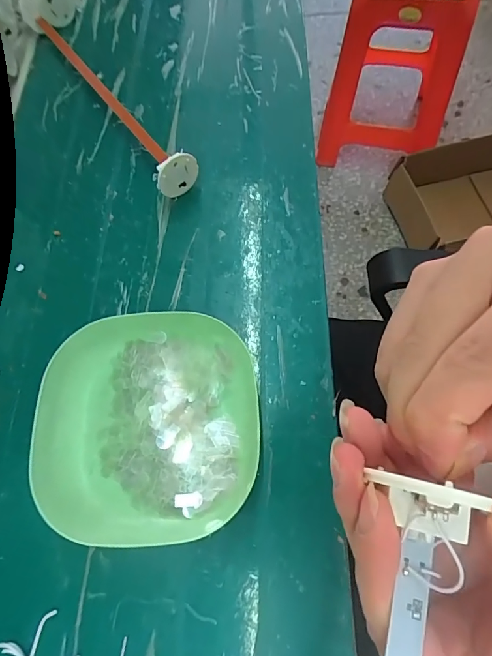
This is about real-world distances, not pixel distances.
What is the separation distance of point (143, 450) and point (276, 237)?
0.633 ft

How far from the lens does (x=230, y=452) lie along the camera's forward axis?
25.5cm

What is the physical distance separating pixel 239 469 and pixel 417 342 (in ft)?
0.52

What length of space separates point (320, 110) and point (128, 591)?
136.5 centimetres

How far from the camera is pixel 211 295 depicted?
1.009 feet

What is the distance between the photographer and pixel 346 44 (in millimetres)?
944

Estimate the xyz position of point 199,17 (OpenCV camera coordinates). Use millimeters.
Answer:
(-50, -335, 419)

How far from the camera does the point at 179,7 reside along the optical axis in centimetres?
42.6

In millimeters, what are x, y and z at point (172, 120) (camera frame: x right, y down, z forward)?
(-69, -196, 368)

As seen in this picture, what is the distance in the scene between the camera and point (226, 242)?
32.5 centimetres

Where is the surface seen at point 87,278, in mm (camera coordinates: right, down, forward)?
(-128, -40, 314)

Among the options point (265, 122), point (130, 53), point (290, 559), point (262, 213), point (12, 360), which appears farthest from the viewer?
point (130, 53)

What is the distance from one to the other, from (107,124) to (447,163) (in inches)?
40.93

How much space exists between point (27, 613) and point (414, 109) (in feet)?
4.91

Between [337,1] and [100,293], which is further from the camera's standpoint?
[337,1]

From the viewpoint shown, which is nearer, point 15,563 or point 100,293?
point 15,563

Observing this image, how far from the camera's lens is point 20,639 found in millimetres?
227

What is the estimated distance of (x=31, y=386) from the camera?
290 mm

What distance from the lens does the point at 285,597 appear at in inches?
9.15

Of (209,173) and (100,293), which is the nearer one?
(100,293)

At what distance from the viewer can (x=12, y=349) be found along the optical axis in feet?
0.97

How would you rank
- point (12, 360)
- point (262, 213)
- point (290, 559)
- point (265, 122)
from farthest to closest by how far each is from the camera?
point (265, 122) → point (262, 213) → point (12, 360) → point (290, 559)

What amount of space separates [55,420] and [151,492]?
0.08 metres
